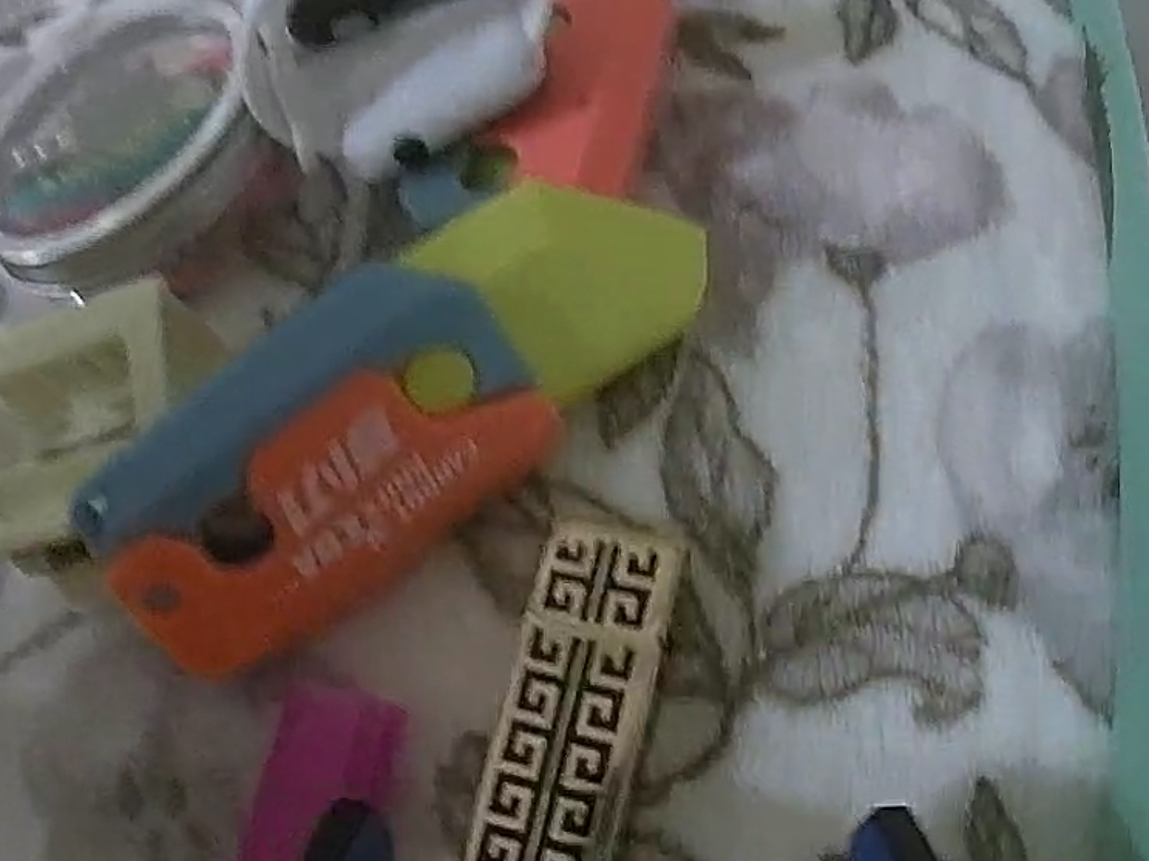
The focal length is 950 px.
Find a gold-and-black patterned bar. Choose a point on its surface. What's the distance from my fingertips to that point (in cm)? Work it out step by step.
Where the fingertips would meet: at (619, 830), depth ≈ 12.9 cm
Gold-and-black patterned bar: at (556, 795), depth ≈ 12.5 cm
Ahead = object depth - fingertip depth = 12.5 - 12.9 = -0.4 cm
Right of the fingertips ≈ -0.8 cm
Down from the fingertips ≈ -0.6 cm
Straight-line distance = sqrt(ahead^2 + right^2 + down^2) = sqrt((-0.4)^2 + (-0.8)^2 + (-0.6)^2) = 1.1 cm
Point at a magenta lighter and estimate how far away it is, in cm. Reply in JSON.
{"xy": [314, 769], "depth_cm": 13.5}
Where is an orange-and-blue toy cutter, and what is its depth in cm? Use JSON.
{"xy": [379, 466], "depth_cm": 13.4}
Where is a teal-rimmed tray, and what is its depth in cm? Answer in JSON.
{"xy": [1143, 440], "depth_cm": 12.9}
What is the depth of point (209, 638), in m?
0.13
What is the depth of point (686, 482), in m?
0.15
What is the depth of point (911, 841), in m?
0.10
